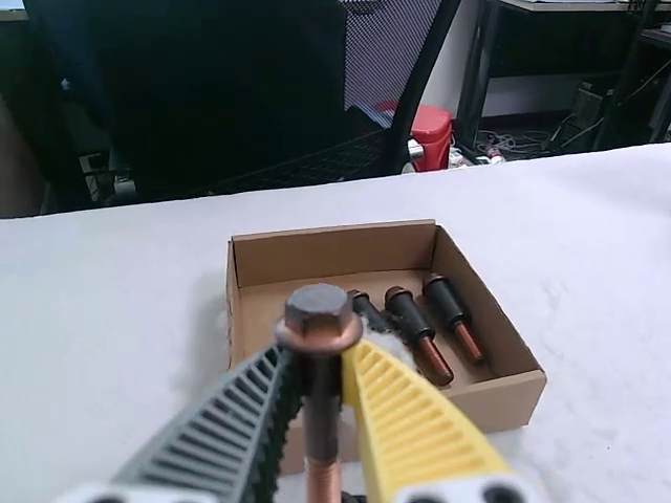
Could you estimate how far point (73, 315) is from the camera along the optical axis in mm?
323

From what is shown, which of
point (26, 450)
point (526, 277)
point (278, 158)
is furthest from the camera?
point (278, 158)

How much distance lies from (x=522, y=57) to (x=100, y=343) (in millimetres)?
1817

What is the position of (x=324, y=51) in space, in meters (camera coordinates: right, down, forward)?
(-0.015, -0.246, 0.585)

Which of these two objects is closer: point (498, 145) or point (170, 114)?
point (170, 114)

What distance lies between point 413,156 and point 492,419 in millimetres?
586

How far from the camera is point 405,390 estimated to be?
0.10 meters

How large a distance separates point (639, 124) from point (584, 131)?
0.567 ft

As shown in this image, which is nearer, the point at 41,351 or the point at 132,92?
the point at 41,351

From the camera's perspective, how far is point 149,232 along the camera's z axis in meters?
0.41

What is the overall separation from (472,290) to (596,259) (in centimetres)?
14.5

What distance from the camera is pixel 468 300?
1.056 feet

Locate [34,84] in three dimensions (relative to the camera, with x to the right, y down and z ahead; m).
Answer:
(-0.848, -0.470, 1.328)

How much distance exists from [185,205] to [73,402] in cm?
23.0

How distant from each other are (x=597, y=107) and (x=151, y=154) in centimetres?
163.4

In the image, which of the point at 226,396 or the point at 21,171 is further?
the point at 21,171

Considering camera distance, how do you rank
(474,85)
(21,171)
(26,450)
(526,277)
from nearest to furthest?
(26,450), (526,277), (21,171), (474,85)

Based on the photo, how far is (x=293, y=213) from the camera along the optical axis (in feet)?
1.46

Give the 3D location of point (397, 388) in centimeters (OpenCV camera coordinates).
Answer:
(1.3, 2.9, 10.0)

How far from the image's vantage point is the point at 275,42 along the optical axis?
22.31 inches

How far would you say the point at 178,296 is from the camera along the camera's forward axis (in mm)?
345

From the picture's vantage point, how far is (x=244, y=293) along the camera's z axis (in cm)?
34.1

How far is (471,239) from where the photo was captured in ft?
1.36
